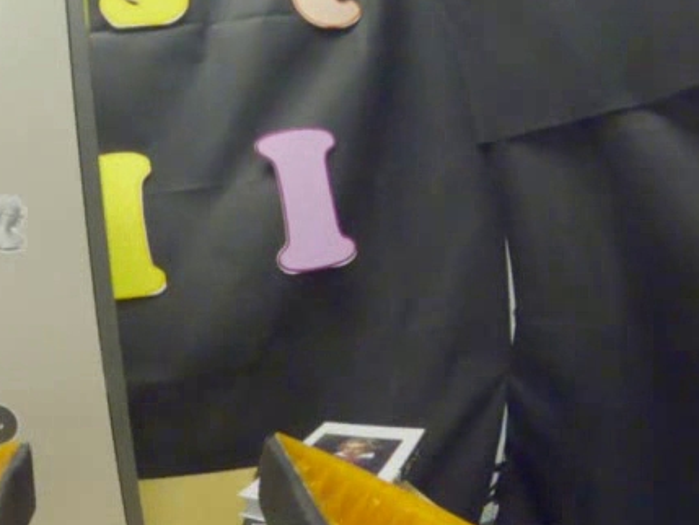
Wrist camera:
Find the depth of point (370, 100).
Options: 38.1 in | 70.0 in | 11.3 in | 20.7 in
38.1 in
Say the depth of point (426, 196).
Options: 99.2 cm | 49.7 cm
99.2 cm
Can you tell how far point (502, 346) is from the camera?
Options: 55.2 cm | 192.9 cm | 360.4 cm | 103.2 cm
103.2 cm
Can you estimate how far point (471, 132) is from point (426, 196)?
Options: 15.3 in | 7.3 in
7.3 in
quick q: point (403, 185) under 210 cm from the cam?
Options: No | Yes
Yes
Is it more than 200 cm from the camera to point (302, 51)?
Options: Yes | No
No
